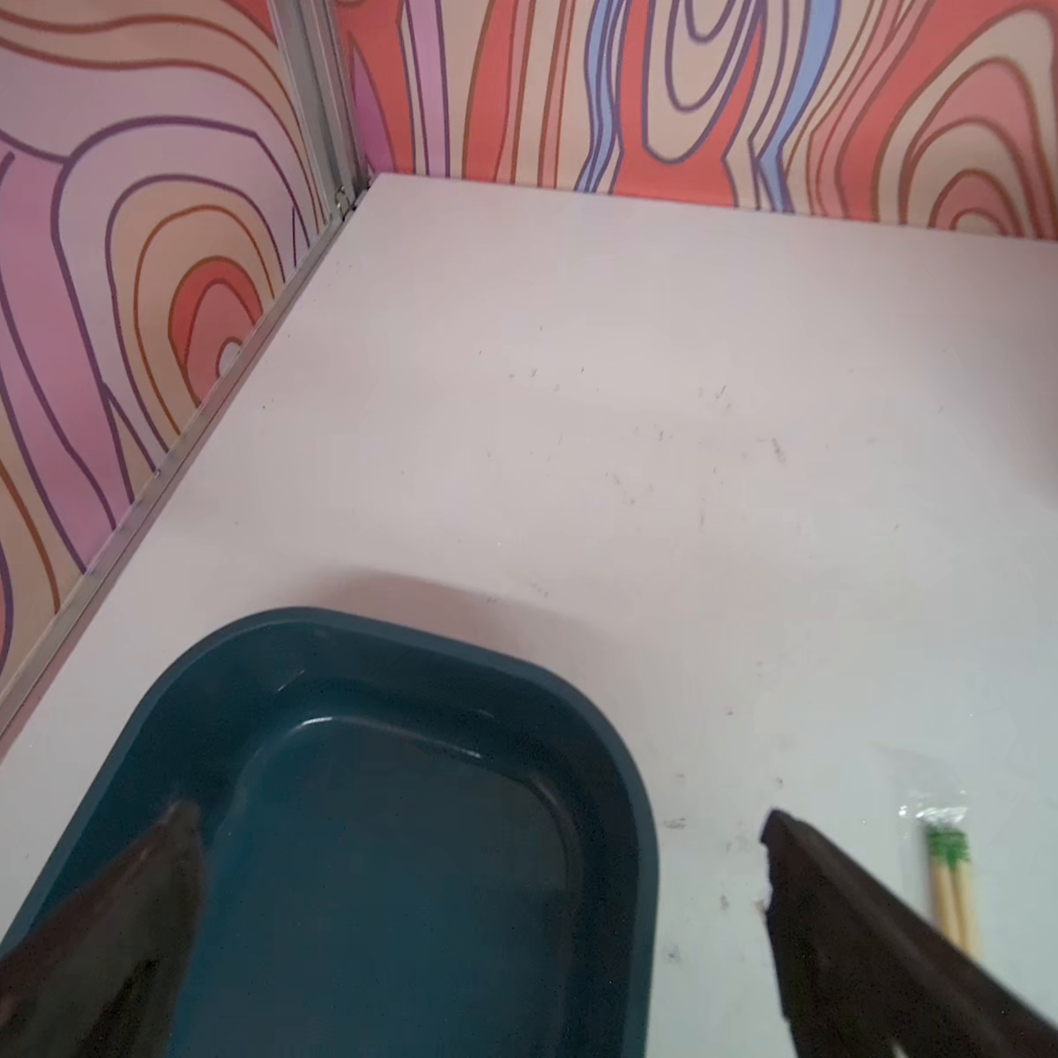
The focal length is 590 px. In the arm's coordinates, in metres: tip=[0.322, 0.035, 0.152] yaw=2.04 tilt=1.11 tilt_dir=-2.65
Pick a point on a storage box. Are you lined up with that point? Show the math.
Storage box: pixel (629, 787)
Going straight down, the gripper lands at: (494, 928)
Offset right in the image ≈ 0.040 m
Offset up in the image ≈ 0.026 m
Image right, in the arm's axes = (cos(yaw), sin(yaw)) = (cos(2.04), sin(2.04)) = (-0.452, 0.892)
Image up, in the arm's axes = (-sin(yaw), cos(yaw)) = (-0.892, -0.452)
Move = offset right · image right + offset up · image up = 0.040 · (-0.452, 0.892) + 0.026 · (-0.892, -0.452) = (-0.041, 0.024) m
Target = tip + move = (0.322, 0.035) + (-0.041, 0.024) = (0.281, 0.059) m
Length of the move = √((-0.041)² + 0.024²) = 0.048 m
Lined up (within 0.02 m)? 0.048 ≥ 0.02, so no
